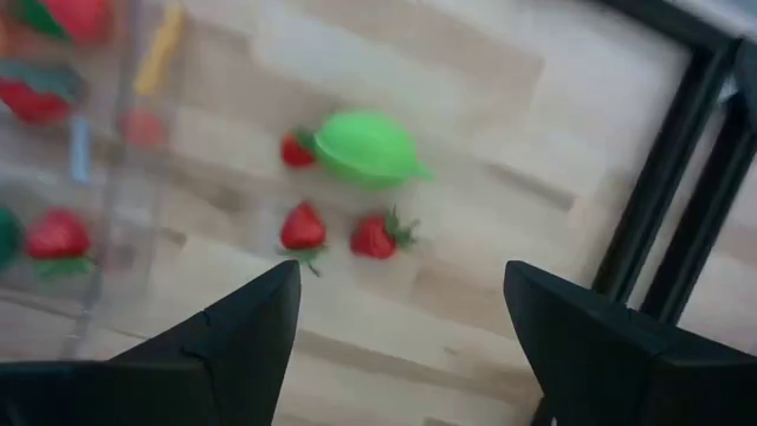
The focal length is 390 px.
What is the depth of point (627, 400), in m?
0.064
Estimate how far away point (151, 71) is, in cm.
26.3
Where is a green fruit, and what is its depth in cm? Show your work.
Location: (364, 147)
Opposite edges: (315, 150), (415, 150)
Size in pixels = 415 - 315 = 100 px
Physical size ≈ 6.7 cm
Distance = focal length * physical size / size in pixels = 390 * 6.7 / 100 = 26.1 cm
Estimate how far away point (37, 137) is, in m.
0.259
